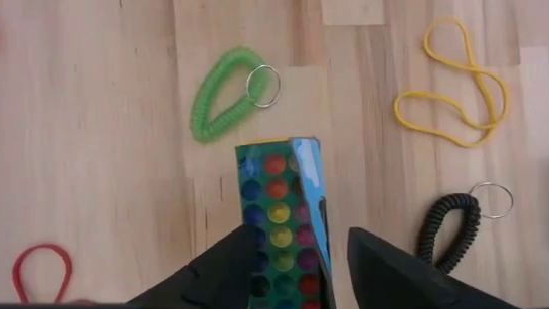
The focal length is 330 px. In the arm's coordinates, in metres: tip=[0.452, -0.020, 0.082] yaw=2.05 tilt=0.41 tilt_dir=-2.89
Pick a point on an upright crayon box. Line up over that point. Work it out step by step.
Upright crayon box: at (258, 218)
Spot straight below the gripper: (308, 239)
Error right in the image ≈ -0.017 m
Error up in the image ≈ 0.008 m
Image right, in the arm's axes = (cos(yaw), sin(yaw)) = (cos(2.05), sin(2.05)) = (-0.461, 0.887)
Image up, in the arm's axes = (-sin(yaw), cos(yaw)) = (-0.887, -0.461)
Move = error right × image right + error up × image up = -0.017 × (-0.461, 0.887) + 0.008 × (-0.887, -0.461) = (0.001, -0.019) m
Goal = tip + move = (0.452, -0.020) + (0.001, -0.019) = (0.453, -0.039) m
Length of the move = √(0.001² + (-0.019)²) = 0.019 m
Lined up to begin with (within 0.02 m)? 0.019 < 0.02, so yes
